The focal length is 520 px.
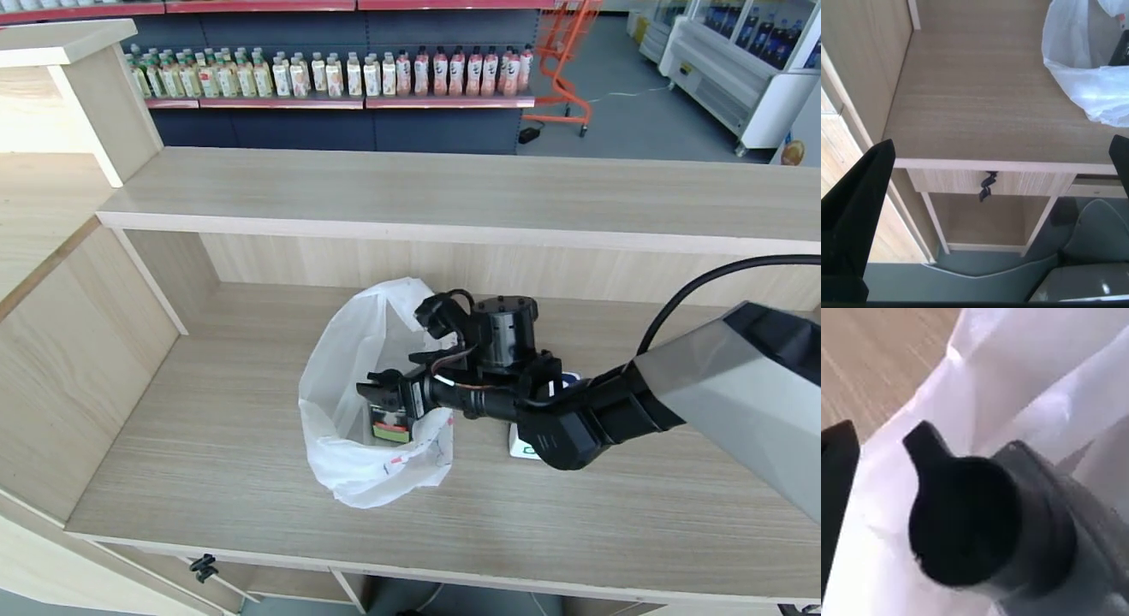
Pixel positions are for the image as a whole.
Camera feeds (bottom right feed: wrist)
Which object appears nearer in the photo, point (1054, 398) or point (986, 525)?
point (986, 525)

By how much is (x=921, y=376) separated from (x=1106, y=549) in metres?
0.220

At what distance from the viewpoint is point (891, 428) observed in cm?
24.5

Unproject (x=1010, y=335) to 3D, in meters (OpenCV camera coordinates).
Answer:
(0.019, -0.065, 0.261)

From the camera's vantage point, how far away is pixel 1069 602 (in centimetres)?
12.5

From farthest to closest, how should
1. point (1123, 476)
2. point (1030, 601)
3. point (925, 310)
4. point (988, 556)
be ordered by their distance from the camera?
1. point (925, 310)
2. point (1123, 476)
3. point (1030, 601)
4. point (988, 556)

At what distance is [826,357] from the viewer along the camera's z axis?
1.225 feet

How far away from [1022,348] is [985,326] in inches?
0.96

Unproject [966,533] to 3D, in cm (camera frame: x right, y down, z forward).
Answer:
(-0.1, 1.5, 10.8)

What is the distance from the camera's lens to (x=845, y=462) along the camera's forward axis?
0.383ft

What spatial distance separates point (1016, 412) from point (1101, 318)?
0.062 m

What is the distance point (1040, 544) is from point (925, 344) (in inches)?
9.59

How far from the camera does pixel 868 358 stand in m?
0.351

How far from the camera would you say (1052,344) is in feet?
0.829

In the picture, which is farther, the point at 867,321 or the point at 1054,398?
the point at 867,321

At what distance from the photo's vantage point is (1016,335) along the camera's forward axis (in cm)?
26.0

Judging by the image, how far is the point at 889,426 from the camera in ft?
0.811
